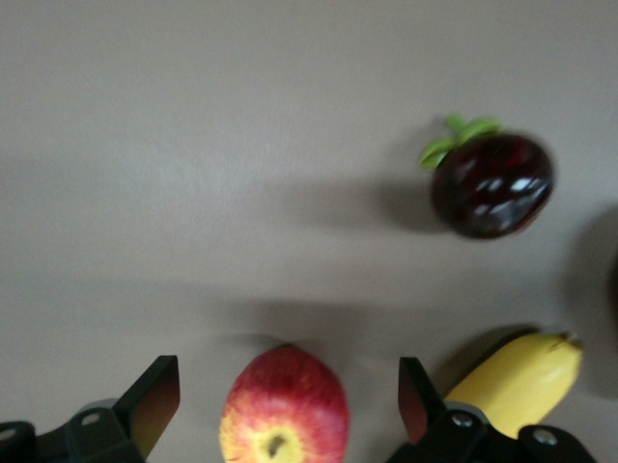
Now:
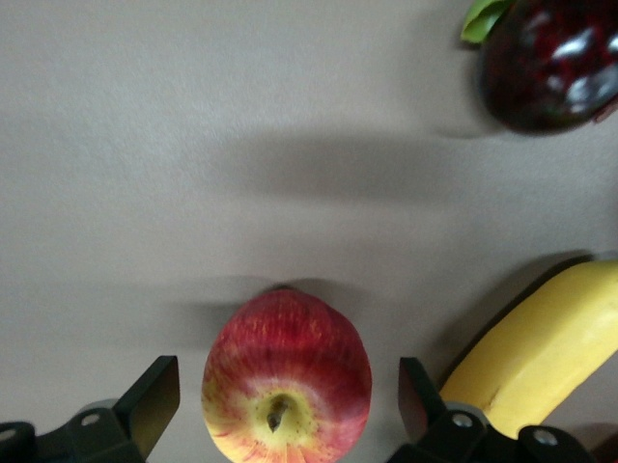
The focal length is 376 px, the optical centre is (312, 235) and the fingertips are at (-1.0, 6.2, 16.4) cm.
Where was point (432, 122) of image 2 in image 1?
[401, 220]
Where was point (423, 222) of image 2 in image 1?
[398, 297]
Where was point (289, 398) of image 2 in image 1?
[284, 434]
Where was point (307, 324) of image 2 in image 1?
[299, 377]
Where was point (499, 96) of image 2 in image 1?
[444, 213]
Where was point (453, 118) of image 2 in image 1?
[418, 218]
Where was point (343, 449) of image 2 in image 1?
out of view
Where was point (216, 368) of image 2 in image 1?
[232, 408]
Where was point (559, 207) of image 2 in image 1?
[508, 289]
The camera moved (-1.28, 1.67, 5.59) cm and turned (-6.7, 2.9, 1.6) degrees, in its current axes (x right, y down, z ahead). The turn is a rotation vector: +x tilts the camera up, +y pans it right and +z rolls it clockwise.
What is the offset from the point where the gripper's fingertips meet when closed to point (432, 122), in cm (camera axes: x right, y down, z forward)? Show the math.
Match in image 1: (401, 220)
Lens distortion: small
Without the rotation = (401, 220) rotated by (6.7, -2.9, -1.6) degrees = (381, 174)
Shift in y = 174 - 122 = 52 px
Pixels from centre = 174 - 235 = -61 px
Depth = (focal length * move down - pixels from centre * move ahead) / shift = (376 * 1.67 - (-61) * 5.59) / 52 = (627.92 - (-340.99)) / 52 = 968.91 / 52 = 18.6 cm
Right of the camera = (x - centre x) * depth / focal length = (432 - 312) * 18.6 / 376 = 5.9 cm
Down from the camera = (y - centre y) * depth / focal length = (122 - 235) * 18.6 / 376 = -5.6 cm
From the fingertips = (right, down, depth) - fingertips = (5.9, -5.6, 18.6) - (-1.0, 6.2, 16.4) = (6.9, -11.8, 2.2) cm
Between the fingers? no
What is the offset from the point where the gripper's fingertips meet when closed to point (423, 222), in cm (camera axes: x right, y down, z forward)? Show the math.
Match in image 1: (398, 297)
Lens distortion: small
Without the rotation = (398, 297) rotated by (6.7, -2.9, -1.6) degrees = (378, 250)
Shift in x = 378 - 423 = -45 px
Pixels from centre = 378 - 312 = 66 px
Depth = (focal length * move right - pixels from centre * move ahead) / shift = (376 * (-1.28) - 66 * 5.59) / (-45) = (-481.28 - 368.94) / (-45) = -850.22 / (-45) = 18.9 cm
Right of the camera = (x - centre x) * depth / focal length = (423 - 312) * 18.9 / 376 = 5.6 cm
Down from the camera = (y - centre y) * depth / focal length = (222 - 235) * 18.9 / 376 = -0.7 cm
From the fingertips = (right, down, depth) - fingertips = (5.6, -0.7, 18.9) - (-1.0, 6.2, 16.4) = (6.6, -6.9, 2.5) cm
Between the fingers? no
